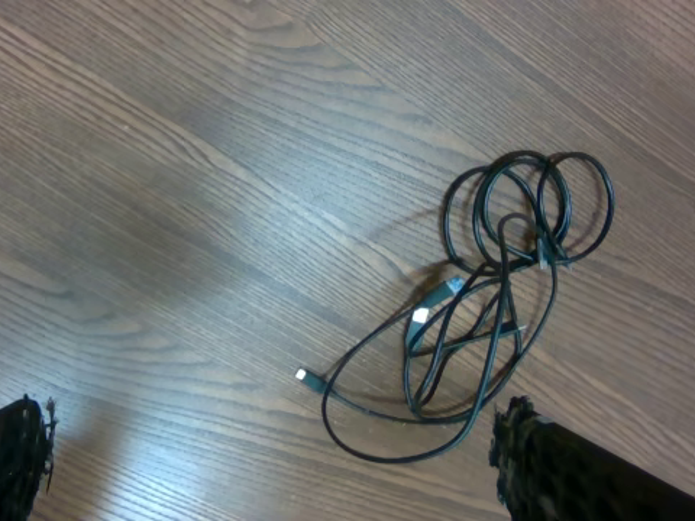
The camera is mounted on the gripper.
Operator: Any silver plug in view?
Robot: yes
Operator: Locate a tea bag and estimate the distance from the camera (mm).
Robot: This photo doesn't show any tea bag.
